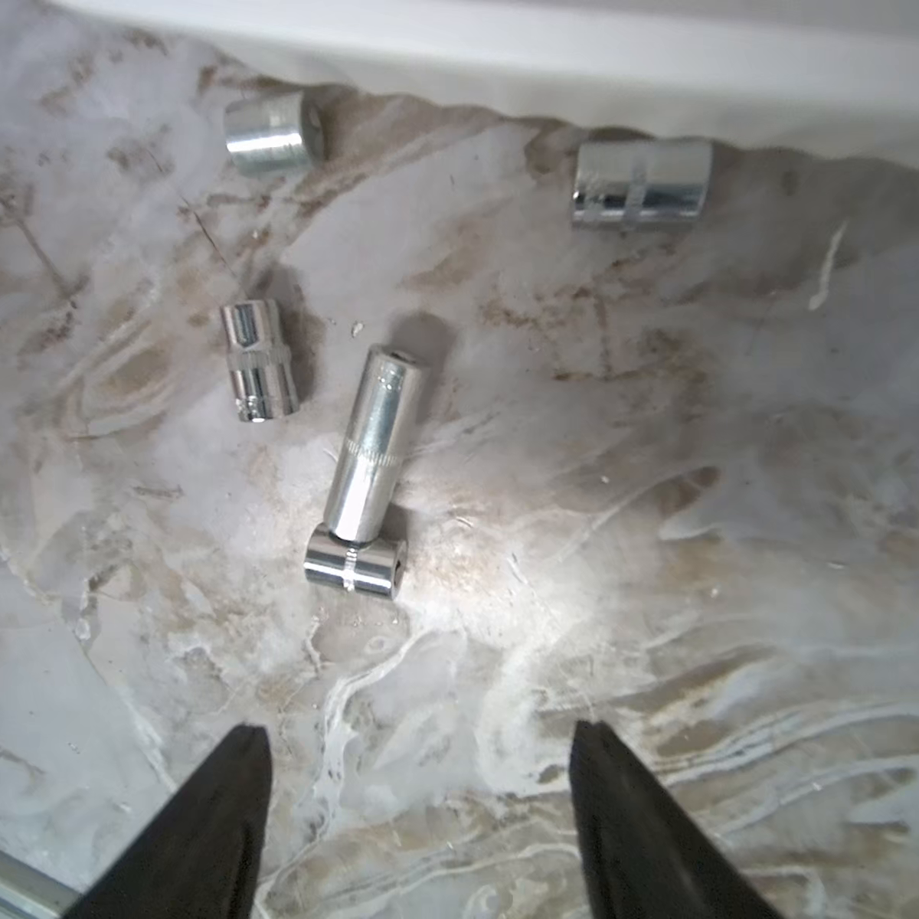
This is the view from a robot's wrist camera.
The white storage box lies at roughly 5.9 cm from the camera.
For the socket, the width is 1.6 cm.
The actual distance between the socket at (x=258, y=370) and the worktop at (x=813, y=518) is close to 14.4 cm.
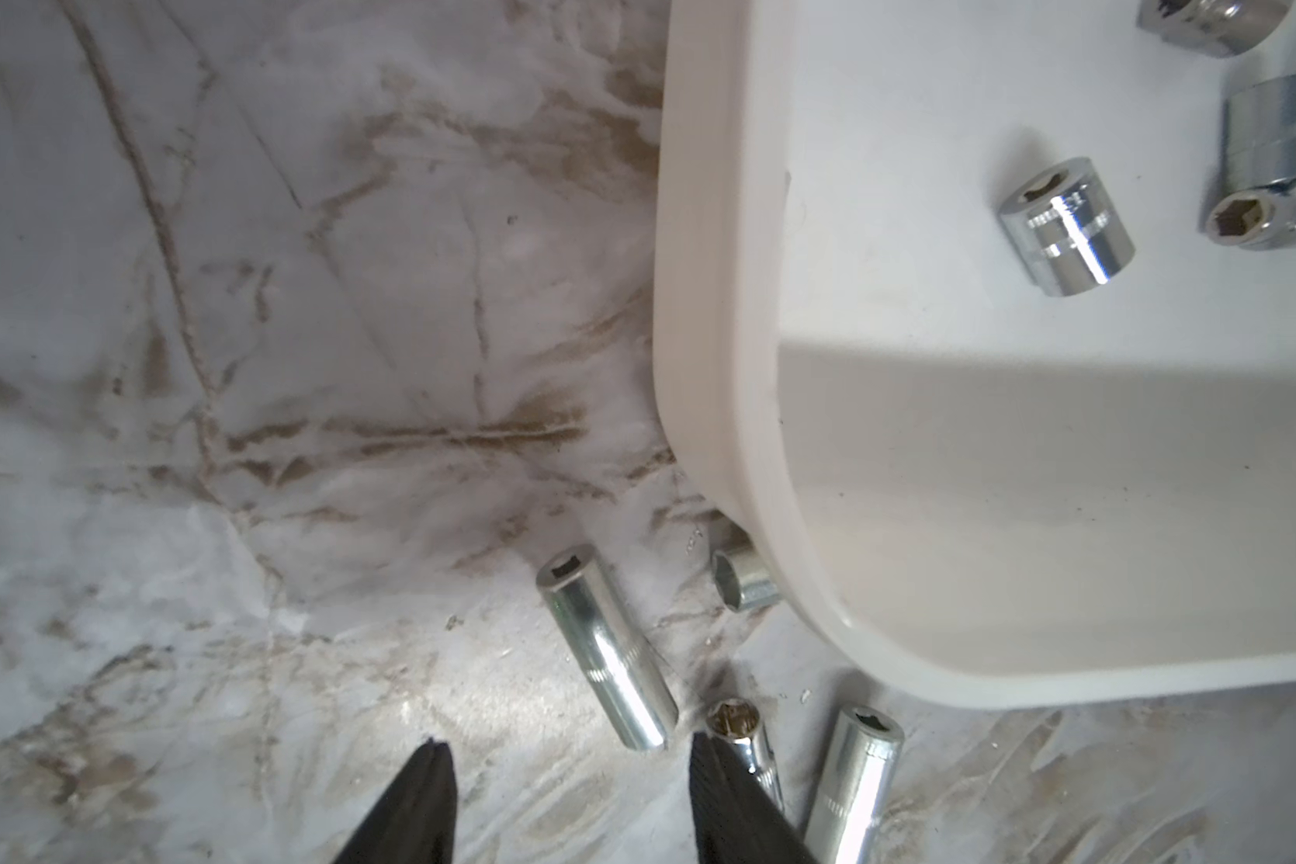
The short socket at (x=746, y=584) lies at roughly 12.7 cm from the camera.
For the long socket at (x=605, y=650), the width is 1.7 cm.
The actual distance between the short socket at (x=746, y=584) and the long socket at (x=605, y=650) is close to 3.7 cm.
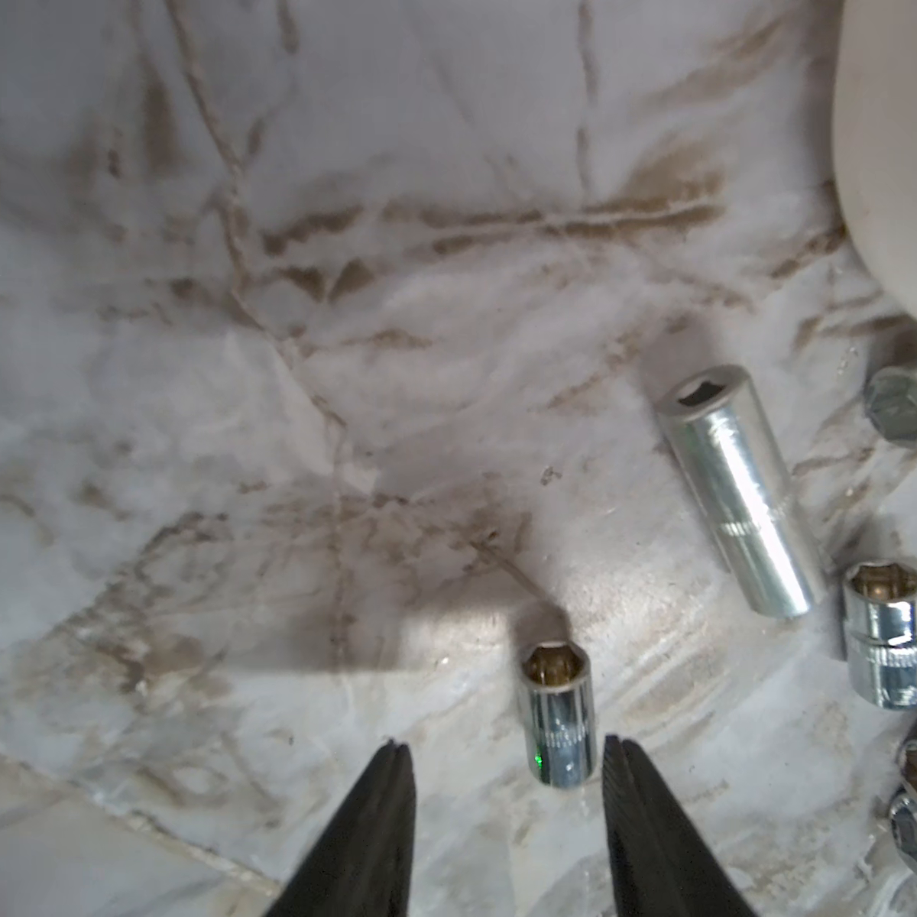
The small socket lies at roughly 10.6 cm from the camera.
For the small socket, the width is 1.5 cm.
